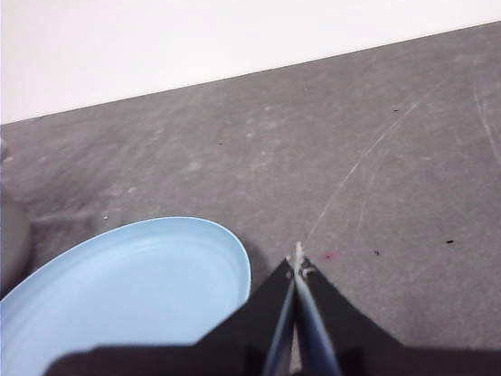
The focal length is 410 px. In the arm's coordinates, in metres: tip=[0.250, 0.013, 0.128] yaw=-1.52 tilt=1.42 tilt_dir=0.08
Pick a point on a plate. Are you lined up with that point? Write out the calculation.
Plate: pixel (127, 288)
Going straight down, the gripper lands: below the image
Error right in the image ≈ -0.155 m
Error up in the image ≈ 0.137 m
Image right, in the arm's axes = (cos(yaw), sin(yaw)) = (cos(-1.52), sin(-1.52)) = (0.051, -0.999)
Image up, in the arm's axes = (-sin(yaw), cos(yaw)) = (0.999, 0.051)
Move = error right × image right + error up × image up = -0.155 × (0.051, -0.999) + 0.137 × (0.999, 0.051) = (0.129, 0.162) m
Goal = tip + move = (0.250, 0.013) + (0.129, 0.162) = (0.379, 0.175) m
Distance to move = √(0.129² + 0.162²) = 0.207 m
Lined up (within 0.02 m)? 0.207 ≥ 0.02, so no
